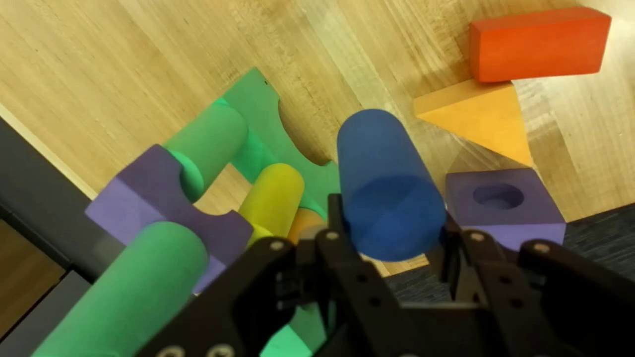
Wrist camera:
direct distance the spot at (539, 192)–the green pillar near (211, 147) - 26.2 cm
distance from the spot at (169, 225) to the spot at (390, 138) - 11.3 cm
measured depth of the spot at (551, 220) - 27.2 cm
